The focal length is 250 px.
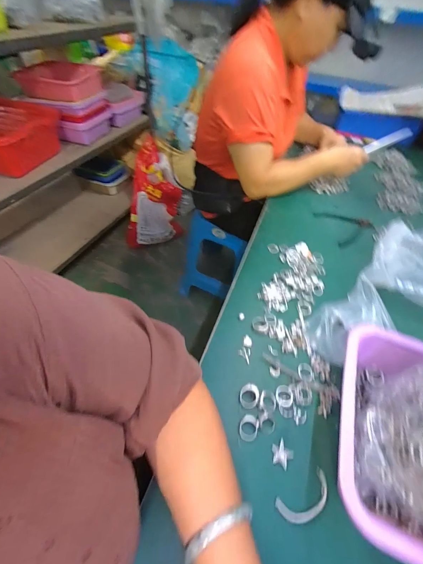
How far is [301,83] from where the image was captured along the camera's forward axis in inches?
26.72

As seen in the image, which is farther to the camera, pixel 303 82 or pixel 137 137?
pixel 137 137

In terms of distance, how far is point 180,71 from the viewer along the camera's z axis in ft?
4.34

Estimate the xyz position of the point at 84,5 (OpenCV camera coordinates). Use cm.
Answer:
(-43.1, -94.2, 82.1)

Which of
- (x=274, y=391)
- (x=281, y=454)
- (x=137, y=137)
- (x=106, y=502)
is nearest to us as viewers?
(x=106, y=502)

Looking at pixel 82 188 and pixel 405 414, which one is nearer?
pixel 405 414

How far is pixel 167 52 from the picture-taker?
1260mm

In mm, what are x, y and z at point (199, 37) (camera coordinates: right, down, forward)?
(-105, -2064, 2063)

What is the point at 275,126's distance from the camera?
2.070ft

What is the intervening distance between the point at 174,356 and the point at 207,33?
9.216 feet

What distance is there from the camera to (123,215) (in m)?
1.49

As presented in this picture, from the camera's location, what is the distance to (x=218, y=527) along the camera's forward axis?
0.22 m

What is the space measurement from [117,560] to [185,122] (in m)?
1.74

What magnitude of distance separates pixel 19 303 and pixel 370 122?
120.8 cm

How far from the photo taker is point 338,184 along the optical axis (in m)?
0.70

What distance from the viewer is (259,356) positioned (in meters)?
0.39

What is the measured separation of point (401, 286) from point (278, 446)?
1.134ft

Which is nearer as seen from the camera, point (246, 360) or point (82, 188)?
point (246, 360)

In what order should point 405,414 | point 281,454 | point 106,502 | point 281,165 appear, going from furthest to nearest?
1. point 281,165
2. point 281,454
3. point 405,414
4. point 106,502

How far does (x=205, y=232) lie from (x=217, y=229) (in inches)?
1.96

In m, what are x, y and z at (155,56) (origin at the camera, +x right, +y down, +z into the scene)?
(-0.293, -1.174, 1.268)

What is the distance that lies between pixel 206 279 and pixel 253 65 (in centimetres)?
82.5

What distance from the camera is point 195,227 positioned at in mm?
996
